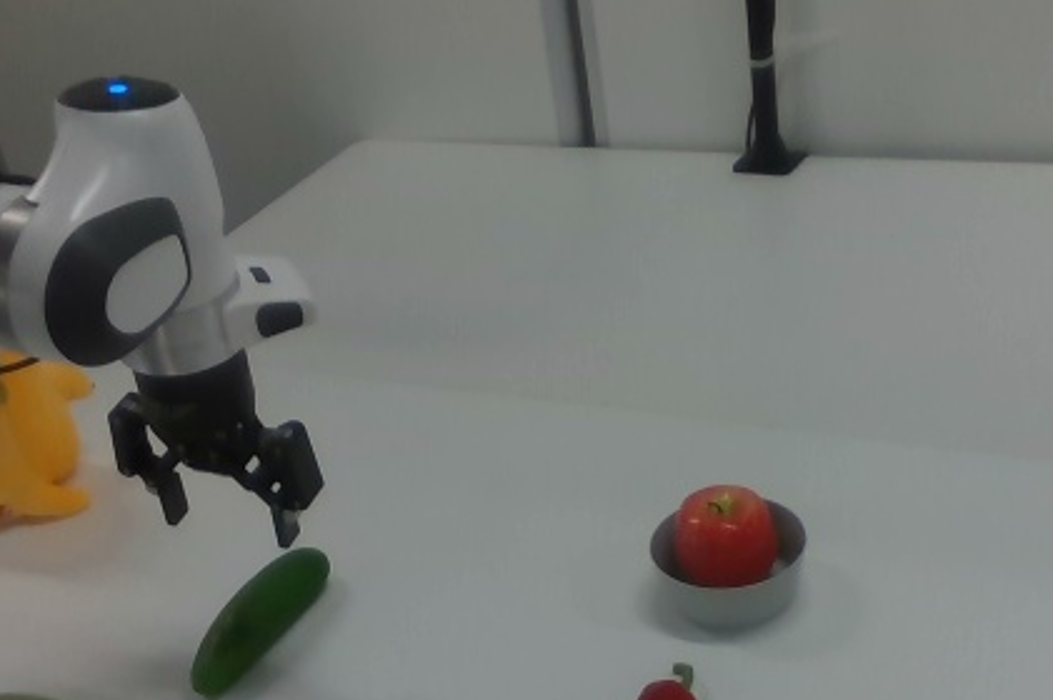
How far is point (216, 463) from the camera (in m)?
1.047
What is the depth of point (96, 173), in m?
0.858
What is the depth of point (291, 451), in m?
1.033
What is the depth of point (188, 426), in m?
1.008
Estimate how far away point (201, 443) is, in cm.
105.1
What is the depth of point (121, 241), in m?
0.850
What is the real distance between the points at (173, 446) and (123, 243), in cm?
22.8
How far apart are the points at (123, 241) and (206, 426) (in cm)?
18.7
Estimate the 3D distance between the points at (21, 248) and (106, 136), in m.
0.084
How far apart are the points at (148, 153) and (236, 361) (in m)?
0.170
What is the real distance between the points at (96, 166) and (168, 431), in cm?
21.2
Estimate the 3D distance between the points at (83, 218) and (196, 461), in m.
0.258
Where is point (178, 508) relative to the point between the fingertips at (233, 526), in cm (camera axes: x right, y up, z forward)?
-4.2, 1.3, 0.7
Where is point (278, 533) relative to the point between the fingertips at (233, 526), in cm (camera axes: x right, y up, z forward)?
3.9, -0.4, -3.1
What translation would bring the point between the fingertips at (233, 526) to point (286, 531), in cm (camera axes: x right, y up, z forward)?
4.4, -0.3, -2.8
